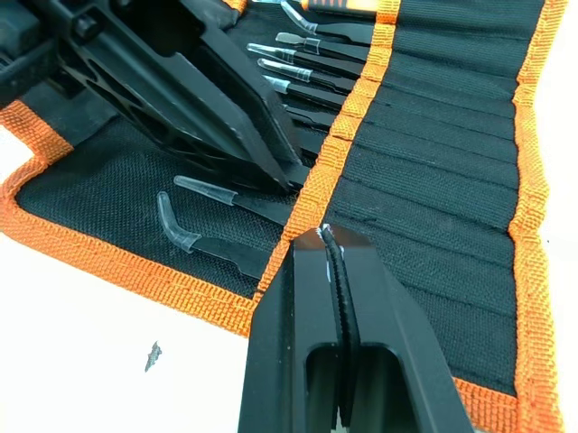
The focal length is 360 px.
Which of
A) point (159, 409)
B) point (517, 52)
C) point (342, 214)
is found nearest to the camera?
point (159, 409)

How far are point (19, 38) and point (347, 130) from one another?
103 mm

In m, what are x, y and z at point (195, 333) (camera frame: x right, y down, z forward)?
(-0.026, 0.034, 0.099)

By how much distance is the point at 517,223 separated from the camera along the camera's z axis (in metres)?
0.107

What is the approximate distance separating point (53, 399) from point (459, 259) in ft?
0.389

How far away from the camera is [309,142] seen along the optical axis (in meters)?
0.131

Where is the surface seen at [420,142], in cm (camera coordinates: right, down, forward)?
(4.8, -2.6, 12.9)

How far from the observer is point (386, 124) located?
136 mm

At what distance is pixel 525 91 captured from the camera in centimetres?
14.4

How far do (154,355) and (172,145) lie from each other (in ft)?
0.210

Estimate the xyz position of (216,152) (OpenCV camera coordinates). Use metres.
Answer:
(-0.022, -0.018, 0.107)

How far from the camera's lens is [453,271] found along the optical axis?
0.335 ft

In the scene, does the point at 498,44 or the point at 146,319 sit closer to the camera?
the point at 146,319

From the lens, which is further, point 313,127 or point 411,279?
point 313,127

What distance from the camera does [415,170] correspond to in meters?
0.121

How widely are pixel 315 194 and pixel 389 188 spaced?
2.5 cm

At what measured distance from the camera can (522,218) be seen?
0.107 meters

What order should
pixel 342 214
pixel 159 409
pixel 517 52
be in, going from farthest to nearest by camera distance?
pixel 517 52, pixel 342 214, pixel 159 409

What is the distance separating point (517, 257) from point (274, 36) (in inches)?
5.91

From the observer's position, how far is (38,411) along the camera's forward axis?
91 mm

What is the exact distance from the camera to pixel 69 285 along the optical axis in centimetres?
10.7

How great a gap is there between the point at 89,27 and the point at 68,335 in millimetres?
86

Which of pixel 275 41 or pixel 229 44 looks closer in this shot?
pixel 229 44
